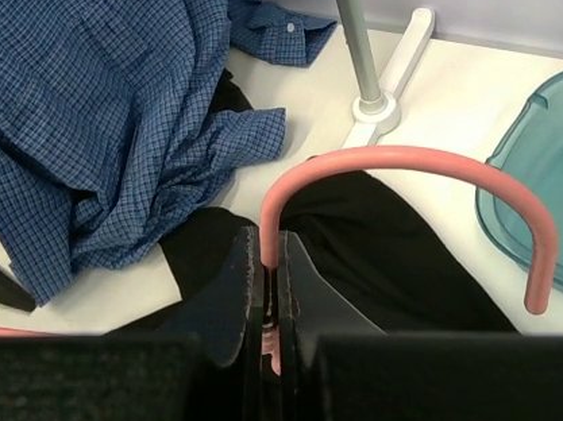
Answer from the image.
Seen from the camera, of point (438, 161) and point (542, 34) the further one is point (542, 34).
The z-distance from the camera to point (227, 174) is 682 millimetres.
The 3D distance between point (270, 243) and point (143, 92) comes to 576 millimetres.
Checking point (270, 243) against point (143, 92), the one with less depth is point (270, 243).
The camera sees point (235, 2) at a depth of 857 millimetres.
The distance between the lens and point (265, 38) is 793 millimetres.
